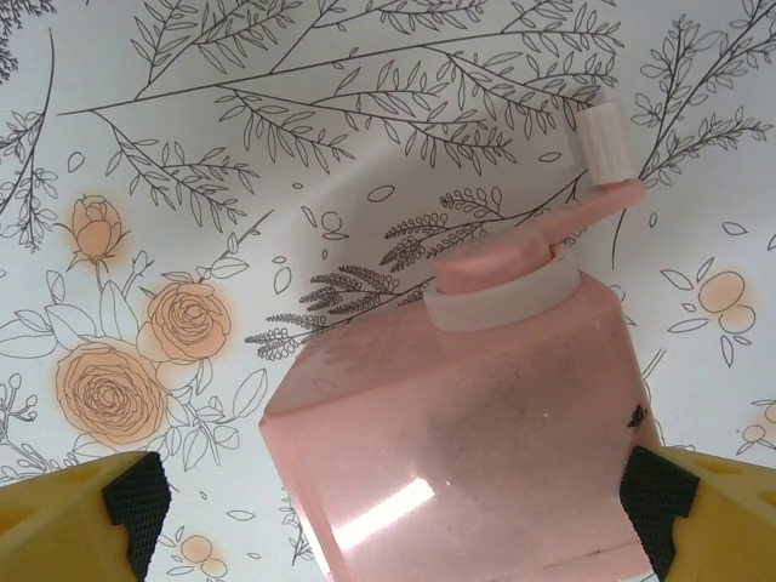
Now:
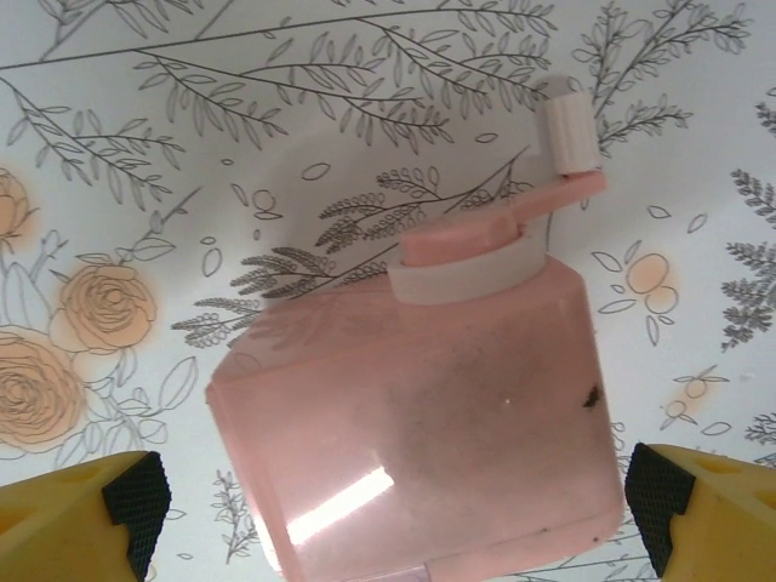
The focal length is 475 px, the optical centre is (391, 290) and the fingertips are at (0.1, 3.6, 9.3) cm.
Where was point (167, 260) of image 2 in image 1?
[242, 277]
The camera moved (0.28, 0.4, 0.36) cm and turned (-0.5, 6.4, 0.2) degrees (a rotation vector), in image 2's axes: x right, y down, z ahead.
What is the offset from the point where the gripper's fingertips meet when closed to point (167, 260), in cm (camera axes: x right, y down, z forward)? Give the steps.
In image 1: (242, 277)
Lens distortion: small, but the shift is too small to rely on once the turn is undone
Depth ~ 13.5 cm
Right of the camera = (x - centre x) * depth / focal length = (167 - 391) * 13.5 / 475 = -6.4 cm
Down from the camera = (y - centre y) * depth / focal length = (260 - 290) * 13.5 / 475 = -0.9 cm
Offset = (right, down, depth) - fingertips = (-6.4, -0.9, 13.5) - (0.1, 3.6, 9.3) = (-6.5, -4.5, 4.2) cm
Would the fingertips close on that exact spot? no
